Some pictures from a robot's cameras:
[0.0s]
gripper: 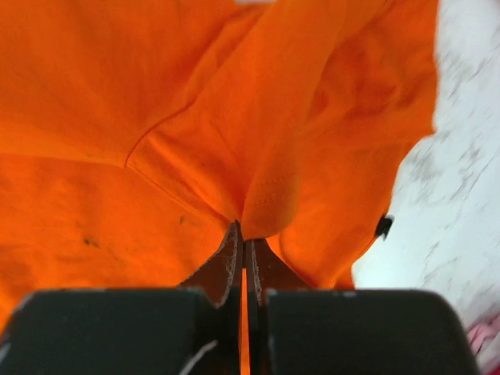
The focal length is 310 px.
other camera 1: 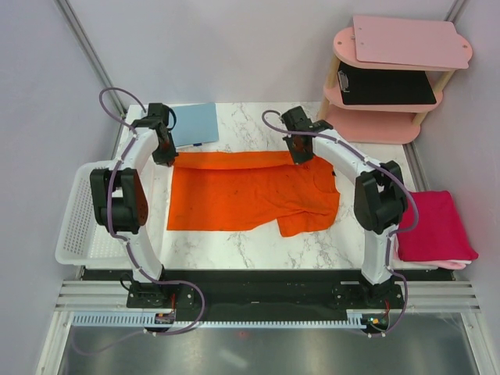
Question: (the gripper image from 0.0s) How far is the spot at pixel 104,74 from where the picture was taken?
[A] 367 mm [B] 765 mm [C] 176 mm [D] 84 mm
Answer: [C]

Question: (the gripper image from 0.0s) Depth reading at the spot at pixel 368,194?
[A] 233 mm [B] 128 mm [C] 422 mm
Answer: [A]

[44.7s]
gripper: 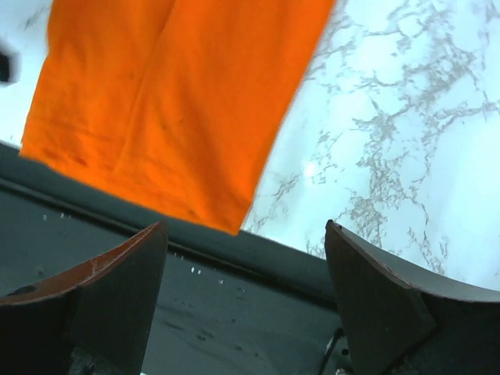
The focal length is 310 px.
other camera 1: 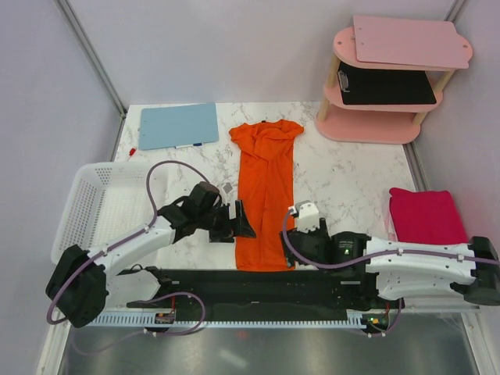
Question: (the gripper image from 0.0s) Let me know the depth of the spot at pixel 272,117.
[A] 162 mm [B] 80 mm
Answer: [A]

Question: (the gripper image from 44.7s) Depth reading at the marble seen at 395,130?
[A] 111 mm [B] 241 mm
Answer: [B]

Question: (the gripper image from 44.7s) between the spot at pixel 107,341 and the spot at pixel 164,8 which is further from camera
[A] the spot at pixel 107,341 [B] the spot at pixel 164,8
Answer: [B]

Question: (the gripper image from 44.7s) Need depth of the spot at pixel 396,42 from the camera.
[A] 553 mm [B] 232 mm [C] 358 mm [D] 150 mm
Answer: [B]

